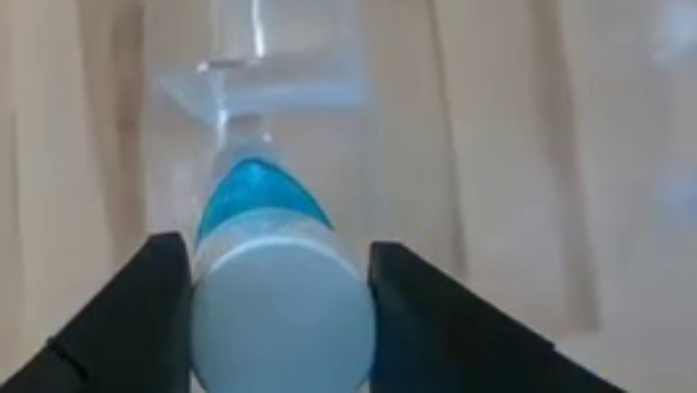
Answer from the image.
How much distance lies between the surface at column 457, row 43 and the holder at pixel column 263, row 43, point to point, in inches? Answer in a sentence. The distance from the surface at column 457, row 43 to the holder at pixel column 263, row 43 is 3.3 in.
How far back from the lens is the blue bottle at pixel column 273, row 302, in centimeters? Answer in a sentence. The range from the camera to the blue bottle at pixel column 273, row 302 is 9.5 cm.
